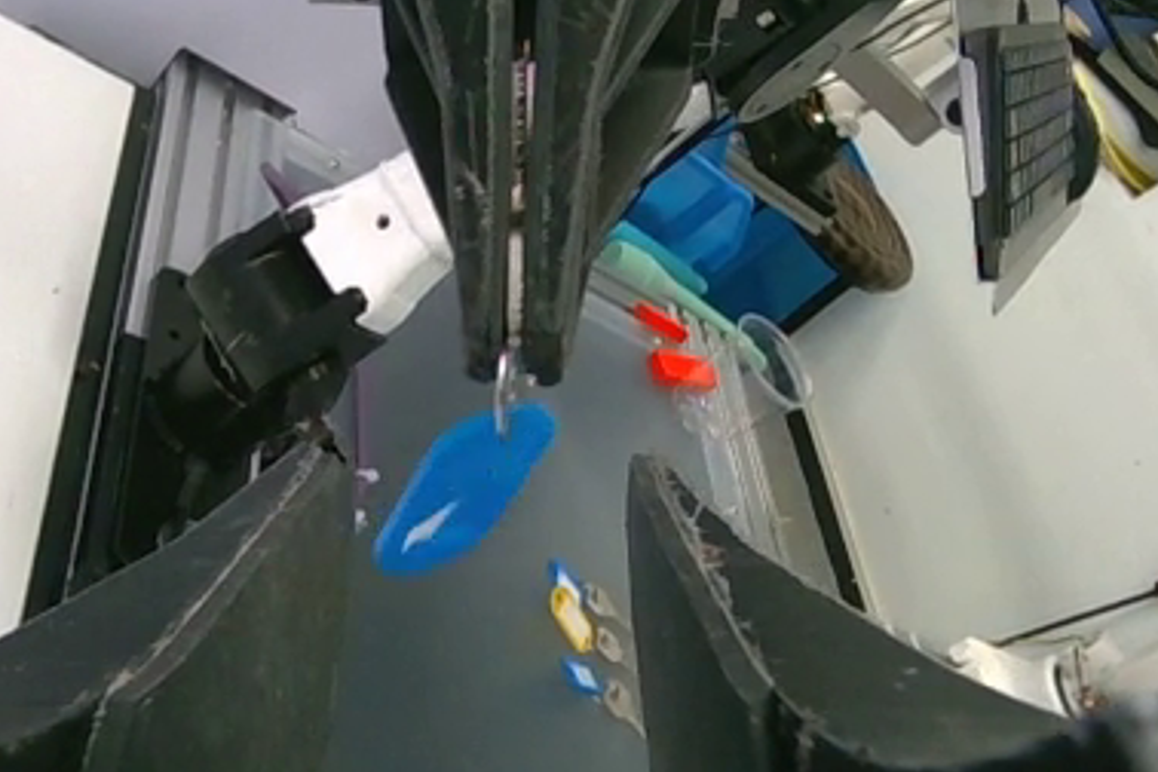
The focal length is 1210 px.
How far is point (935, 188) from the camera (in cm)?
257.4
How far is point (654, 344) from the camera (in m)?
1.06
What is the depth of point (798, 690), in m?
0.08
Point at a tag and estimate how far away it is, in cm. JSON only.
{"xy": [461, 494], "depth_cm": 17.9}
